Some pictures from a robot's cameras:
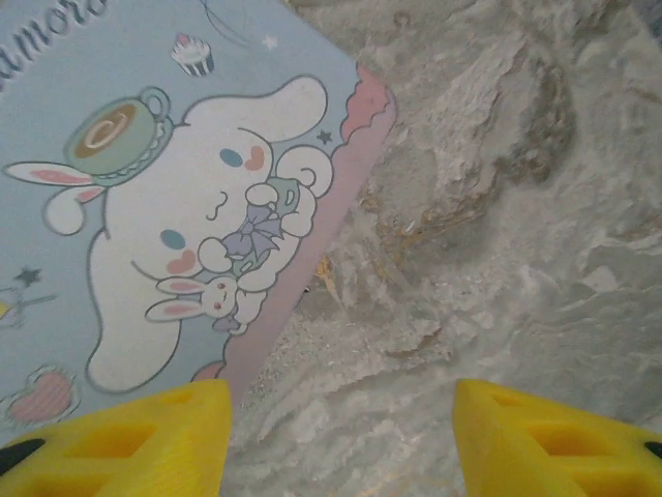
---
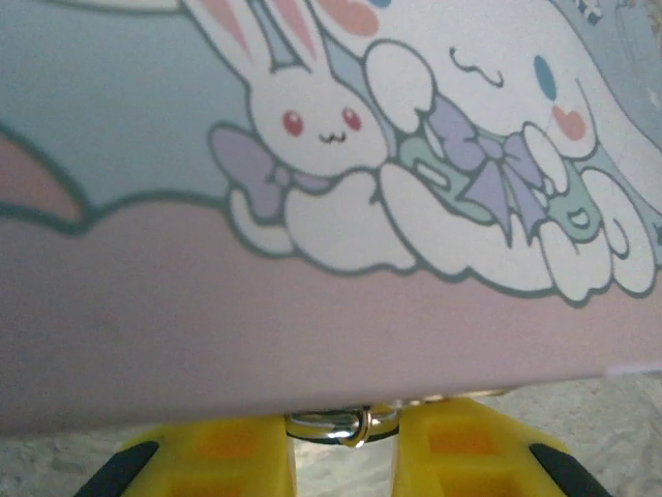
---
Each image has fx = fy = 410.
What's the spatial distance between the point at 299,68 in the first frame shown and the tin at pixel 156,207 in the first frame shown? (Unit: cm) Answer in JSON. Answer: {"answer_cm": 7.6}
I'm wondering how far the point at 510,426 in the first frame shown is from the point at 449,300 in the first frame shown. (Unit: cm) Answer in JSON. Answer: {"answer_cm": 18.6}
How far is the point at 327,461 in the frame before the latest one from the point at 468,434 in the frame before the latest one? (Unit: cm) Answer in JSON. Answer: {"answer_cm": 14.9}
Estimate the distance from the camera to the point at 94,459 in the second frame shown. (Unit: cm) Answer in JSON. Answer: {"answer_cm": 10.1}
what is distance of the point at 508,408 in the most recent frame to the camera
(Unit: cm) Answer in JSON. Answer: {"answer_cm": 20.0}
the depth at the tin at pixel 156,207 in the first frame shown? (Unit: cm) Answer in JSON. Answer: {"answer_cm": 13.1}
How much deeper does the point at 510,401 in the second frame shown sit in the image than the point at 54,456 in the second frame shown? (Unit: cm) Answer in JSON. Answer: {"answer_cm": 10.4}
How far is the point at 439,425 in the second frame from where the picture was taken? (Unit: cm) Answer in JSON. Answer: {"answer_cm": 6.6}
